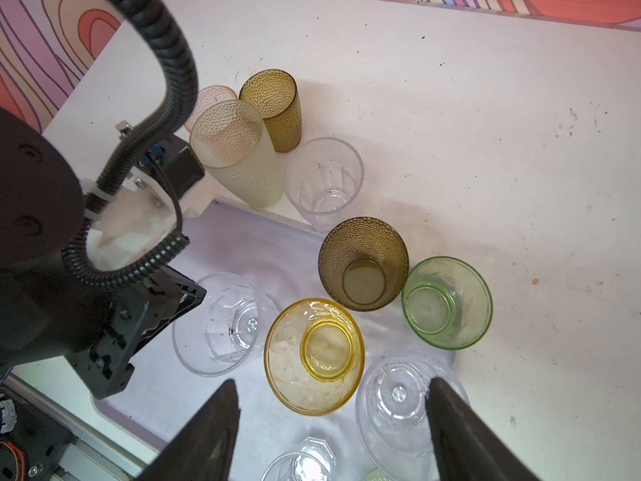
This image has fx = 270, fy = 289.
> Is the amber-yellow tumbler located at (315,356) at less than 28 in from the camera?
yes
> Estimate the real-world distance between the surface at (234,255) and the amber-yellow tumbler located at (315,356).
approx 6.2 in
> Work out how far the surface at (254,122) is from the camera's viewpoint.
Roughly 11.8 in.
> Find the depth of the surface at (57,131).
Roughly 19.3 in.
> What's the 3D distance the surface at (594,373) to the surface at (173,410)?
17.5 in
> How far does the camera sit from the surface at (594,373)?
It's 10.2 in away.
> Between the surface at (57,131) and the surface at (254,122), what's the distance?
About 17.2 in, straight-line.
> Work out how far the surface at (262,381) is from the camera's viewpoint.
Depth: 12.1 in.
